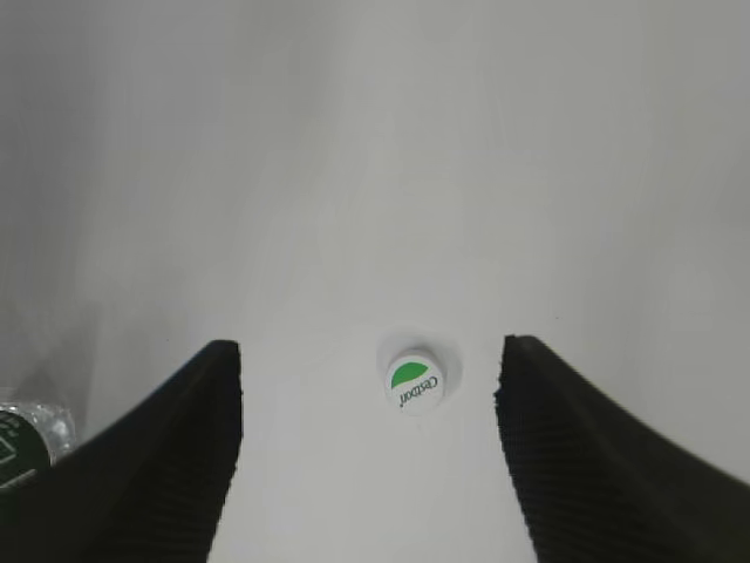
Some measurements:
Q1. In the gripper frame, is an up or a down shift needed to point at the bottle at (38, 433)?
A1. down

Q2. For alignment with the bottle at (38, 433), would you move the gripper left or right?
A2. left

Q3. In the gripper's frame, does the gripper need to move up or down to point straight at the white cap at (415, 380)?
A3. down

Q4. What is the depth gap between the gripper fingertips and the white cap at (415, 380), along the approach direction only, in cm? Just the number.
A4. 14.1

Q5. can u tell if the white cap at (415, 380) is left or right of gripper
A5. right

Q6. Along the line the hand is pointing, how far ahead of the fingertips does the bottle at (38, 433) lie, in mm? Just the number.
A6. 139

